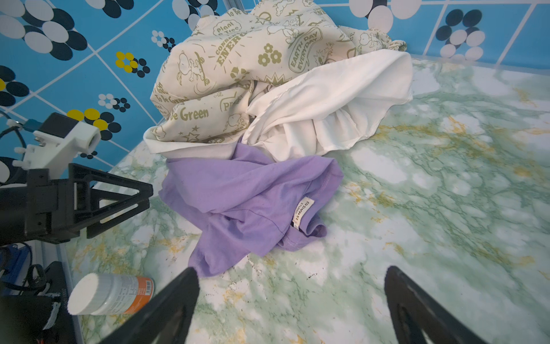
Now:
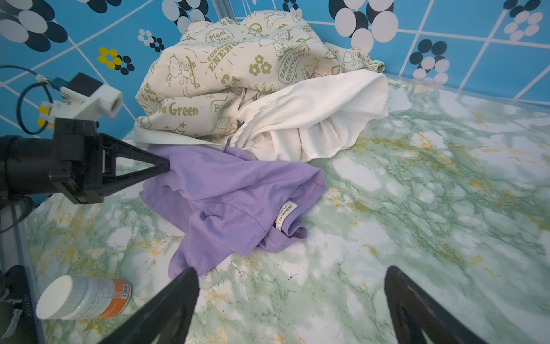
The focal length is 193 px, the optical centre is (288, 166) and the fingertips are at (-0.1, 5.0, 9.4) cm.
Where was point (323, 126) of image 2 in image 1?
[339, 115]
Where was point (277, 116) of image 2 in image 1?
[289, 108]
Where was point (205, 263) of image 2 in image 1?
[223, 261]
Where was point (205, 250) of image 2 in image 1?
[223, 249]
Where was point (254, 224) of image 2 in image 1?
[271, 225]
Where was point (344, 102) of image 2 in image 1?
[361, 88]
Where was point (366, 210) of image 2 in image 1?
[390, 204]
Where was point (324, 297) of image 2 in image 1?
[345, 299]
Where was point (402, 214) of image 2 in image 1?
[433, 208]
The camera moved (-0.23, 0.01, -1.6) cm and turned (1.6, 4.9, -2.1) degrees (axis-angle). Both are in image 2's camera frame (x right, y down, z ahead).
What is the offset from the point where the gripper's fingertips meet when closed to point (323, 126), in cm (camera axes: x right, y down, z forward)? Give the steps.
Same point in image 1: (339, 115)
Lens distortion: small
Without the rotation = (339, 115) rotated by (-1.6, -4.9, 2.1) degrees = (323, 123)
Disparity in y = 123 - 126 = -3 px, too small to triangulate
Depth by eye ≈ 33.0 cm
Right of the camera ≈ 5.9 cm
Down from the camera ≈ -6.5 cm
Offset = (right, down, depth) - fingertips = (5.9, -6.5, 33.0) - (-0.1, 5.0, 9.4) = (6.0, -11.5, 23.6) cm
Between the fingers? no
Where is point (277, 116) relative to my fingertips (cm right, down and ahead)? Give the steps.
Same point in image 1: (289, 108)
Lens distortion: small
Without the rotation = (289, 108) rotated by (-1.6, -4.9, 2.1) degrees = (275, 113)
Disparity in y = 113 - 116 = -3 px, too small to triangulate
Depth by eye ≈ 31.5 cm
Right of the camera ≈ -1.8 cm
Down from the camera ≈ -7.7 cm
Offset = (right, down, depth) - fingertips = (-1.8, -7.7, 31.5) - (-0.1, 5.0, 9.4) = (-1.7, -12.7, 22.1) cm
Between the fingers? no
